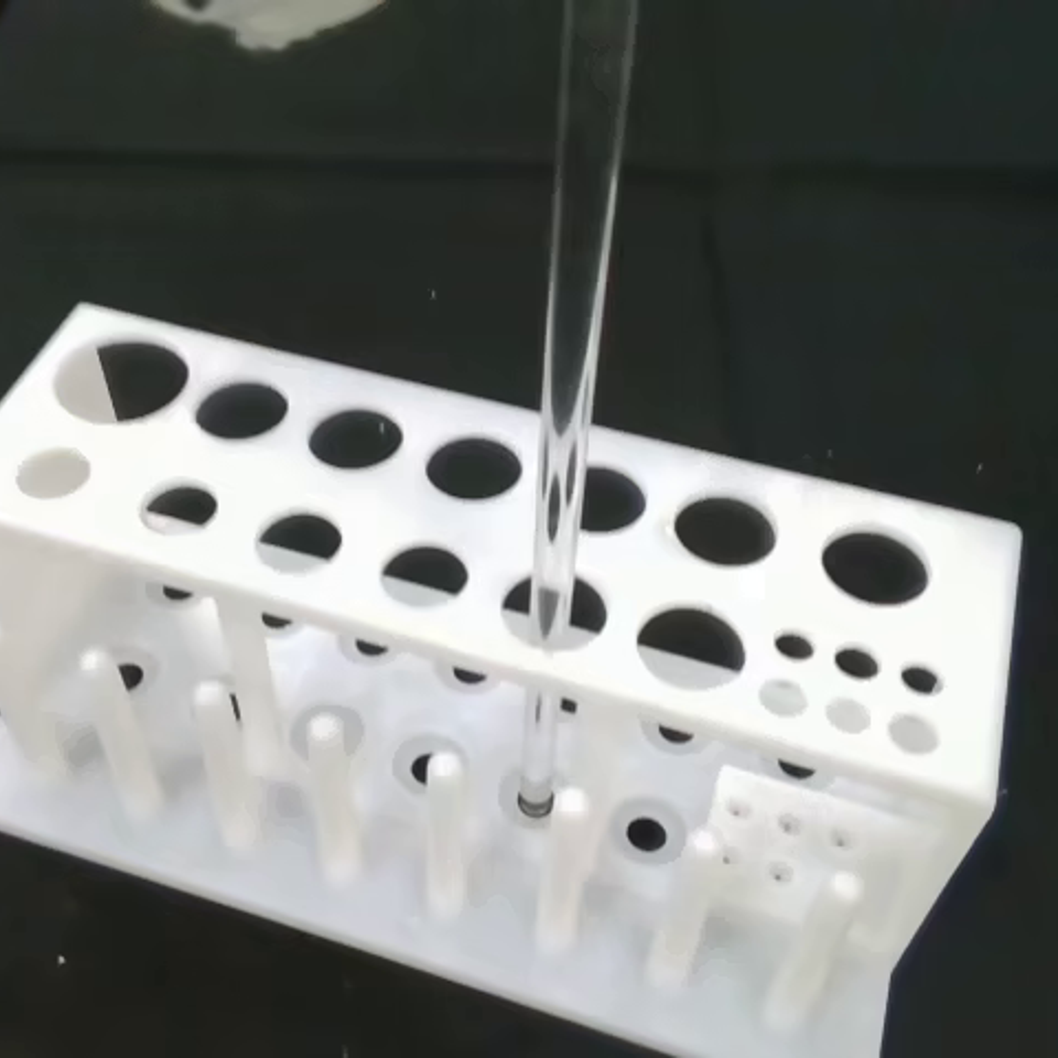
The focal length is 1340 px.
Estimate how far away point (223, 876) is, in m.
0.325
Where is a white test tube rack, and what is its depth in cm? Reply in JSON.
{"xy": [234, 560], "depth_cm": 28.1}
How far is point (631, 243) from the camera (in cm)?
48.9
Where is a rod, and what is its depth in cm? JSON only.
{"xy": [596, 42], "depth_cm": 15.0}
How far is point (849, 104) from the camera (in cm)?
54.6
